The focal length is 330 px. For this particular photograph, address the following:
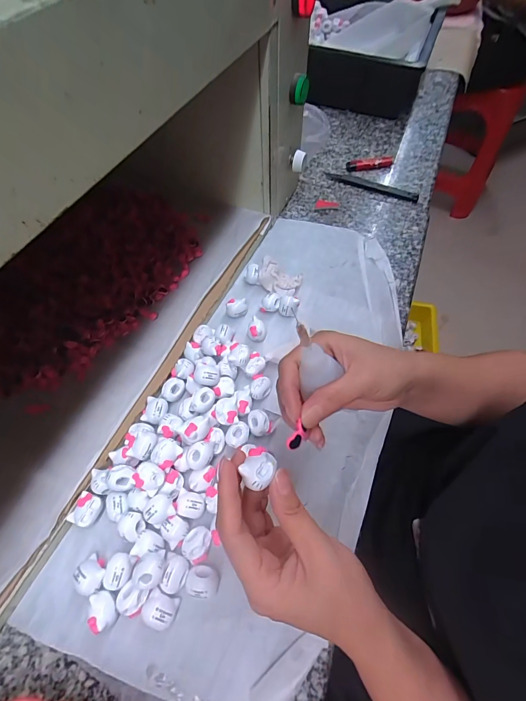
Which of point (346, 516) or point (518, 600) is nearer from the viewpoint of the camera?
point (518, 600)

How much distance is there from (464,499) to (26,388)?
0.411m

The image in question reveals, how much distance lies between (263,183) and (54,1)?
1.028 ft

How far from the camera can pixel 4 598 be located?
25.2cm

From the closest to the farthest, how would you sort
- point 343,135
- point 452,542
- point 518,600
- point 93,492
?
point 518,600
point 452,542
point 93,492
point 343,135

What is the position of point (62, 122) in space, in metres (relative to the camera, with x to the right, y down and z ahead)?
(-0.097, -0.111, 0.159)

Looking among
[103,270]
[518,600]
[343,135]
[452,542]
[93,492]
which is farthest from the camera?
[343,135]

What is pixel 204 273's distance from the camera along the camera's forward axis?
417 millimetres

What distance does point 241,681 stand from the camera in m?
0.234

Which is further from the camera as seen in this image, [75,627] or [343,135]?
[343,135]

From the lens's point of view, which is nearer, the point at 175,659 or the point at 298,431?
the point at 298,431

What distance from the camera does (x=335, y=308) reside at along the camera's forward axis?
408mm

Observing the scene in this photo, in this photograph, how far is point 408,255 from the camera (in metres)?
0.467

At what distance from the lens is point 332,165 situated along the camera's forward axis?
59.5 centimetres

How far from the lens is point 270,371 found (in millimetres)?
350

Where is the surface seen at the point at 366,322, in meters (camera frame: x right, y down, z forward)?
(0.128, -0.035, 0.403)

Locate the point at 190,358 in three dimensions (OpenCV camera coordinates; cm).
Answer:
(-7.8, 0.9, 35.1)

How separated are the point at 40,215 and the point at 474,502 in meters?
0.329

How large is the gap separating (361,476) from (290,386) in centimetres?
15.3

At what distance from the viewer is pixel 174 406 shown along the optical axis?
34.0 centimetres

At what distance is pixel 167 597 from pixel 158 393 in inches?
6.83

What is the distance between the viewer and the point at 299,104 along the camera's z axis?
400 millimetres

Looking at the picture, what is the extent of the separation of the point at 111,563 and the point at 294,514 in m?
0.173
